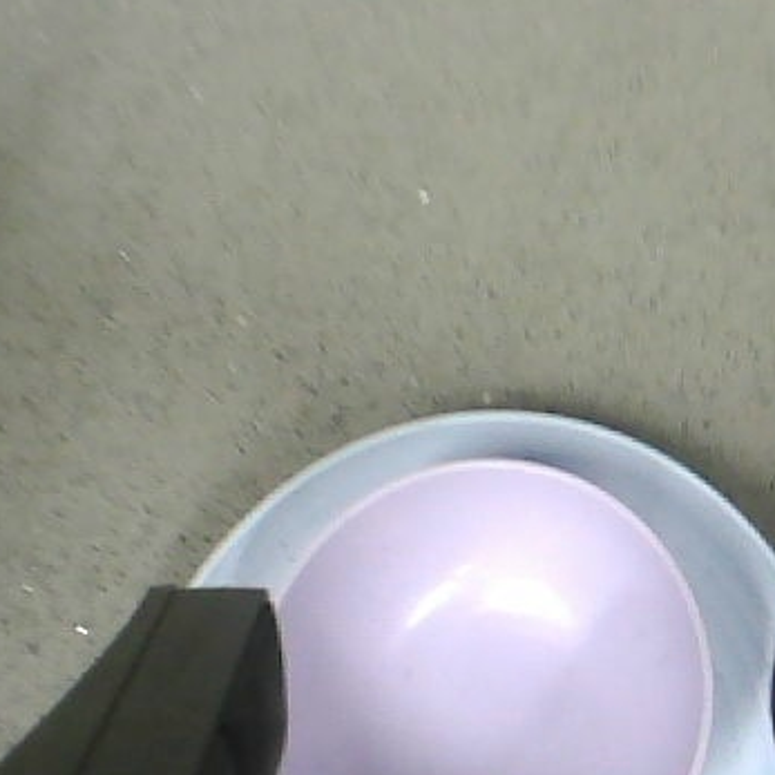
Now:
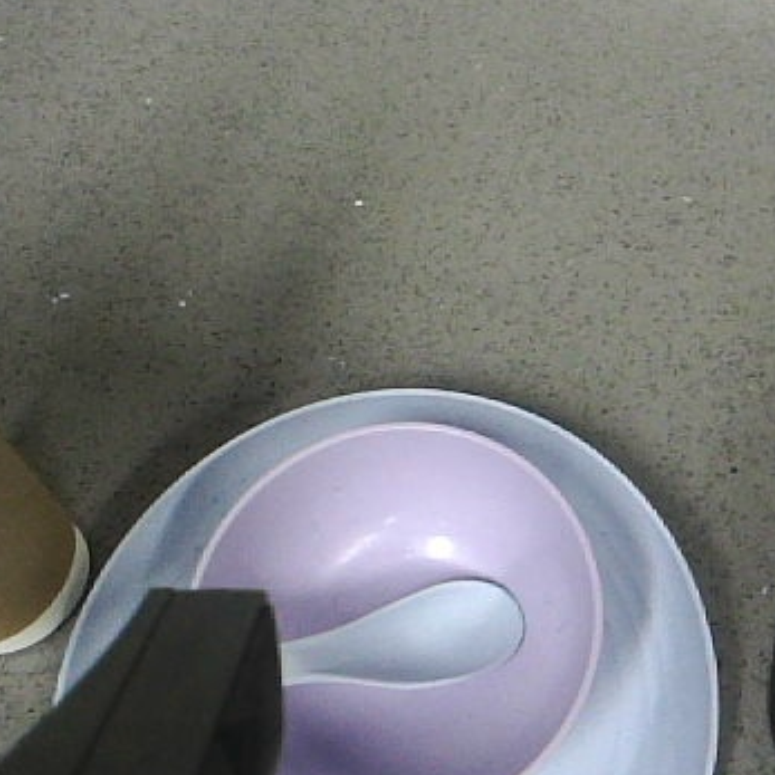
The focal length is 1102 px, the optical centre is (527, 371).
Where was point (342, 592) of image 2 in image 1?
[425, 650]
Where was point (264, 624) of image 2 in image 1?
on the gripper
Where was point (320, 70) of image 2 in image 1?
[376, 46]
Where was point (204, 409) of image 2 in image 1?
[269, 439]
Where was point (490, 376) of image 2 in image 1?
[576, 389]
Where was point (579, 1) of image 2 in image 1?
out of view
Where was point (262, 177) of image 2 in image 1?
[319, 173]
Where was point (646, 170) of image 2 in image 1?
[744, 138]
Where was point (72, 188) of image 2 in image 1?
[122, 198]
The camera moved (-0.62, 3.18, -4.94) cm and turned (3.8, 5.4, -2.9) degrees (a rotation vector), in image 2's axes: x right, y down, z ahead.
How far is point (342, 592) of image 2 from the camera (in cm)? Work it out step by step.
Match in image 1: (425, 650)
Lens distortion: small
Without the rotation = (425, 650) rotated by (-3.8, -5.4, 2.9) degrees = (300, 725)
Parallax in y = 725 - 592 = 133 px
Pixels from centre = 725 - 371 = 354 px
Depth = (focal length * move down - pixels from centre * move ahead) / parallax = (1102 * 3.18 - 354 * (-4.94)) / 133 = (3504.36 - (-1748.76)) / 133 = 5253.12 / 133 = 39.5 cm
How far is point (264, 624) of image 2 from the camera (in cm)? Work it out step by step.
Match in image 1: it moves with the camera, so can't triangulate
Estimated depth ≈ 10.4 cm
